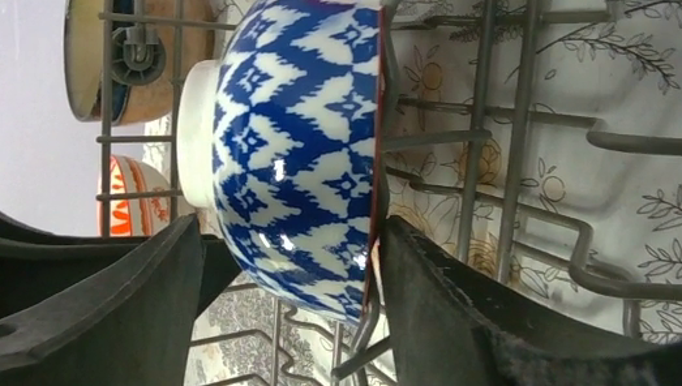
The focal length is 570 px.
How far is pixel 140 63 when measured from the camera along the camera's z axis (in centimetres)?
27.0

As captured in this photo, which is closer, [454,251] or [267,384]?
[454,251]

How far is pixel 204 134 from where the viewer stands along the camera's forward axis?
0.510ft

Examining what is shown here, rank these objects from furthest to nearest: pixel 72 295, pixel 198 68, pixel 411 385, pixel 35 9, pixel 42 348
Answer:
pixel 35 9
pixel 198 68
pixel 411 385
pixel 72 295
pixel 42 348

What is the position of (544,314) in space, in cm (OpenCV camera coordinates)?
(2.9, 1.8, 8.6)

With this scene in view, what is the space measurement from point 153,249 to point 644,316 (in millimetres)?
126

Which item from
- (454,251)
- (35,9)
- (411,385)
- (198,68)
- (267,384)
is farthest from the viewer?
(35,9)

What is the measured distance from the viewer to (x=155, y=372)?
10.6 centimetres

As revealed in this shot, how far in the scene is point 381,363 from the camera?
0.816 ft

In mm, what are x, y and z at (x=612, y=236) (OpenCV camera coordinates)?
(73, 12, 160)

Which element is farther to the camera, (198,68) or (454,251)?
(454,251)

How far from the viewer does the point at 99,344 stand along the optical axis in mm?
76

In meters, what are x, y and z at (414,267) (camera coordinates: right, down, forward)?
(0.014, 0.015, 0.116)

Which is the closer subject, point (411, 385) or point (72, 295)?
point (72, 295)

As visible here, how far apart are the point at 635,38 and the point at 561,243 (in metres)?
0.060

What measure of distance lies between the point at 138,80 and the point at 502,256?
0.194 metres

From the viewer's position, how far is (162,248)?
0.372 ft

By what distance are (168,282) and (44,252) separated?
0.284 ft

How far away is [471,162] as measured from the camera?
0.633 feet

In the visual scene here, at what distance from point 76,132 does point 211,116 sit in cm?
47.2

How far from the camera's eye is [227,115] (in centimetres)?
14.2

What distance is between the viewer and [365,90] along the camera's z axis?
12.6cm

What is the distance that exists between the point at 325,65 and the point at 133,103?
251mm
